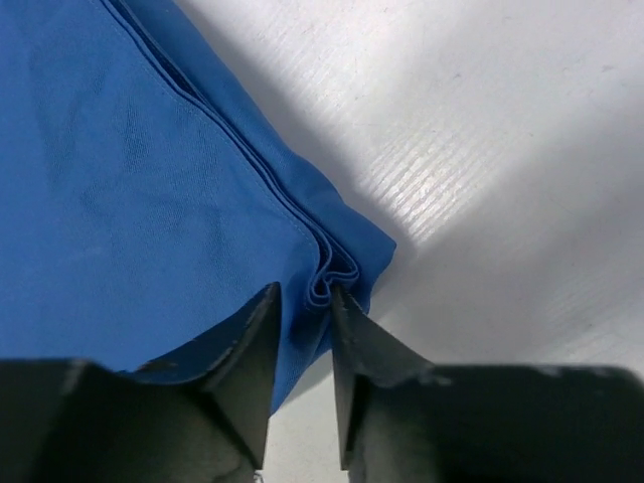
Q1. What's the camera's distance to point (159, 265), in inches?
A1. The depth is 6.9 in.

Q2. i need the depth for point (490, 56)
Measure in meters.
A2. About 0.147 m from the camera.

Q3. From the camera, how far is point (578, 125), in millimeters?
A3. Point (578, 125) sits about 139 mm away.

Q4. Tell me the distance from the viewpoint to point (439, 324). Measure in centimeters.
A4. Roughly 16.9 cm.

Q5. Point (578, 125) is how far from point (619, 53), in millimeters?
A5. Roughly 25 mm.

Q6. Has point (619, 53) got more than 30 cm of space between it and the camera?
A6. No.

